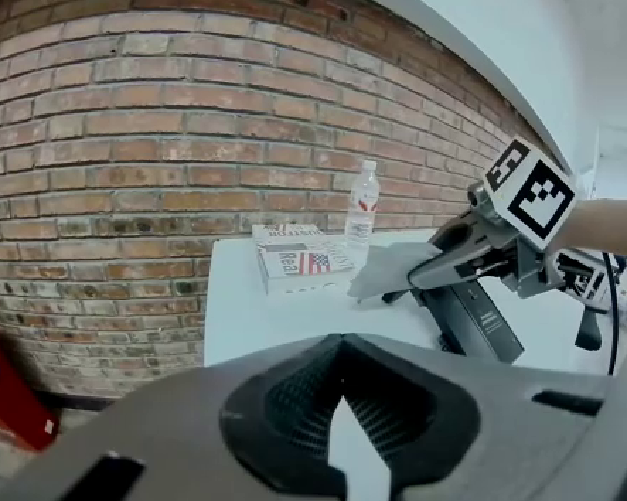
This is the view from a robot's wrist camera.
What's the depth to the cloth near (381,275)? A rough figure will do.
25 cm.
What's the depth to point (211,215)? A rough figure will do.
50 cm.
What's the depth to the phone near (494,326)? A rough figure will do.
23 cm.
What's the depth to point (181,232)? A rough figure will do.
49 cm.
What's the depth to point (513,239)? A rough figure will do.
14 cm.
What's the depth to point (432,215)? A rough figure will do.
78 cm.
